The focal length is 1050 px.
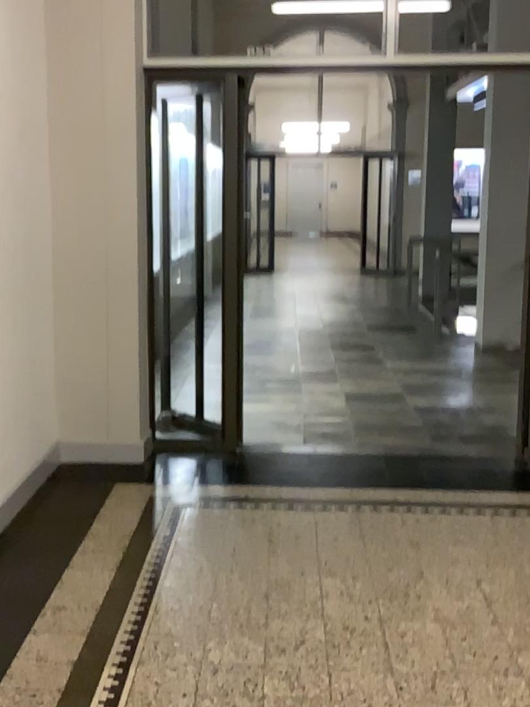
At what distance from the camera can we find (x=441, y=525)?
4.56 meters

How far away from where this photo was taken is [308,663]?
328 centimetres

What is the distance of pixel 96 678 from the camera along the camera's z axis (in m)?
3.14

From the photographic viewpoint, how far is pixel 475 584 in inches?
154

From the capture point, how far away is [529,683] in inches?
124

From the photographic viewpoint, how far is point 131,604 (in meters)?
3.69
